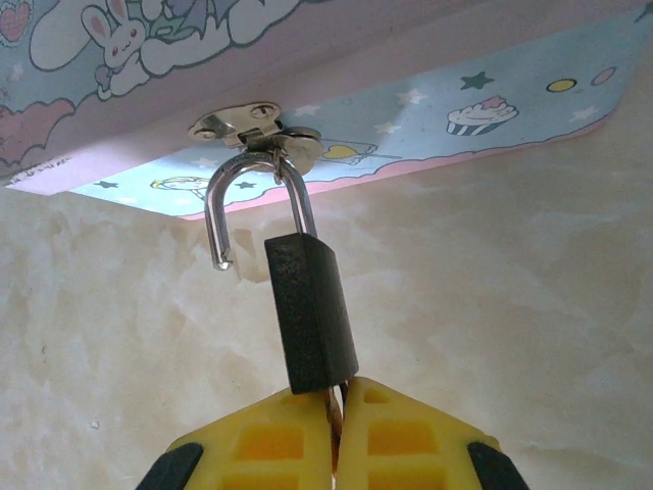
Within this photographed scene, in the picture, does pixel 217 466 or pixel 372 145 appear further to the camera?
pixel 372 145

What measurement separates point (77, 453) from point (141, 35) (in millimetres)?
198

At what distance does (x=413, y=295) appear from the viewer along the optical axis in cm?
13.1

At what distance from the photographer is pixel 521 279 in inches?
4.61

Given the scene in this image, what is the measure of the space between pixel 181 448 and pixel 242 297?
100mm

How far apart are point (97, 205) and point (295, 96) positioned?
0.573 ft

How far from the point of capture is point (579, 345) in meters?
0.11

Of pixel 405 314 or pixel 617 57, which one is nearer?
pixel 617 57

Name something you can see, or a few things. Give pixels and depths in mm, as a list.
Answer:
- table (491, 296): 120 mm
- key (333, 400): 79 mm
- padlock (310, 312): 73 mm
- shackle (216, 218): 100 mm
- pale-blue tin (429, 107): 92 mm

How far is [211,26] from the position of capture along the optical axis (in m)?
0.08

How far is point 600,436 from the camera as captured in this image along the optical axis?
10.5cm

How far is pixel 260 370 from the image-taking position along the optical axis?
0.15m

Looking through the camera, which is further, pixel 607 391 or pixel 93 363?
pixel 93 363

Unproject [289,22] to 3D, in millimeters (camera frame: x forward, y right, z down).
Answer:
(71, -7, -40)

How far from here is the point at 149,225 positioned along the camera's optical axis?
0.19m

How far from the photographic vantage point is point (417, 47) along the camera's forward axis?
67mm

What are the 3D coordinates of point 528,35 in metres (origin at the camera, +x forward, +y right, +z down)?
(0.067, 0.034, -0.036)

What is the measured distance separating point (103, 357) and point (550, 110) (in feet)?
0.69
